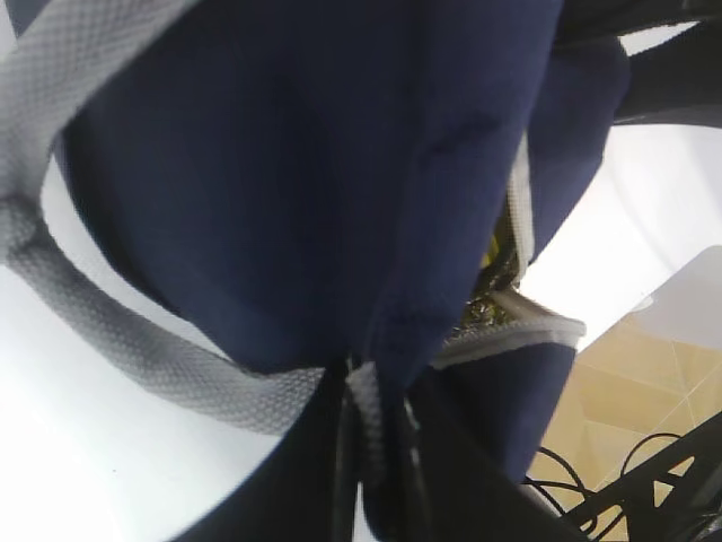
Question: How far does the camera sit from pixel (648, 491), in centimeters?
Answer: around 52.4 centimeters

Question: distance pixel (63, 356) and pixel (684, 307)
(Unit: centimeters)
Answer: around 113.3 centimeters

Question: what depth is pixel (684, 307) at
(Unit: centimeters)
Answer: around 108.6 centimeters

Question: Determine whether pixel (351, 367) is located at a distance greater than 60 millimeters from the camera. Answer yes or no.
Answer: yes

